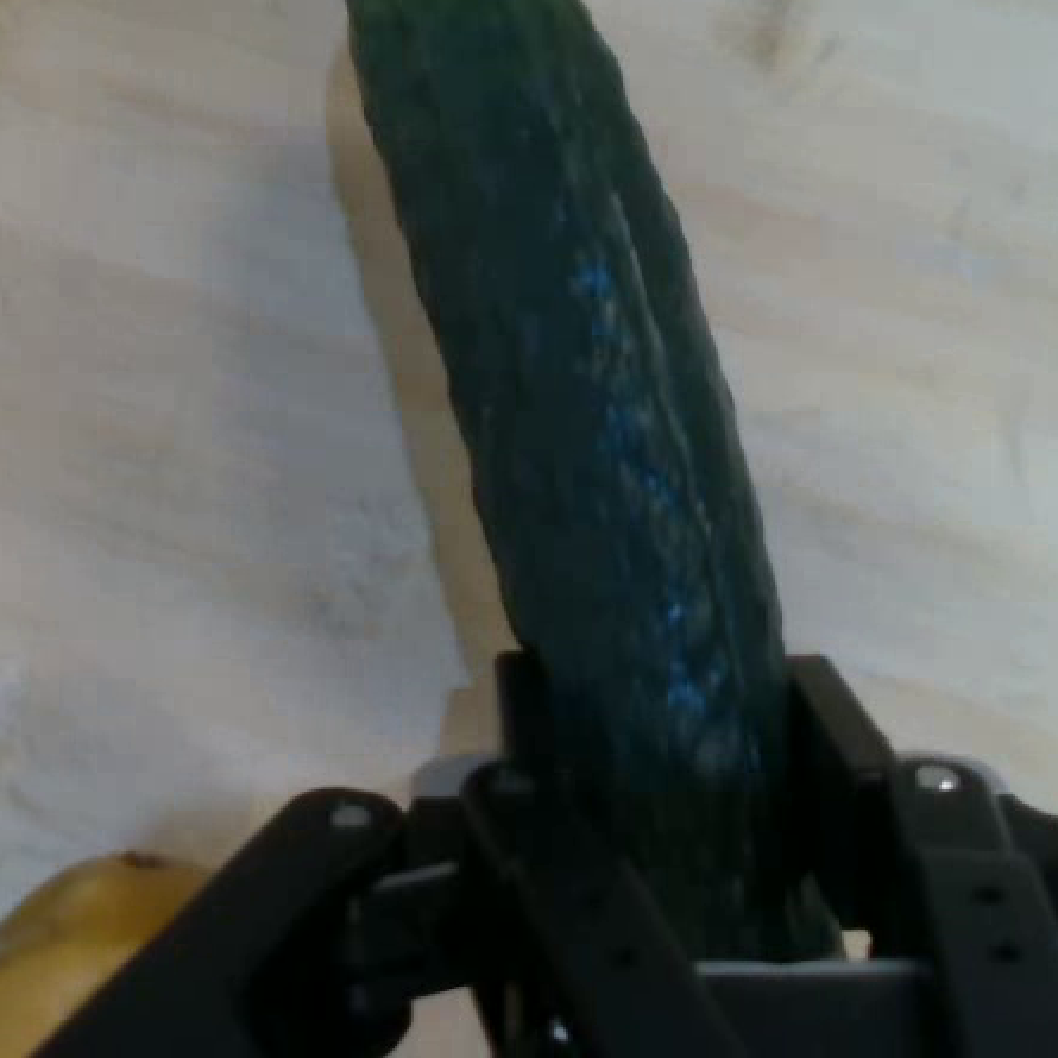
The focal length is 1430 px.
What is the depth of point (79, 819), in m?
0.25
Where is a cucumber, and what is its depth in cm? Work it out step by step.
Position in the image: (552, 267)
Edges: (470, 470), (729, 396)
Size in pixels = √((729 − 470)² + (470 − 396)²) = 269 px
Physical size ≈ 3.2 cm
Depth = focal length × physical size ÷ size in pixels = 1430 × 3.2 ÷ 269 = 17.0 cm
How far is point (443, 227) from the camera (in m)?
0.17
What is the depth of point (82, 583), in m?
0.26
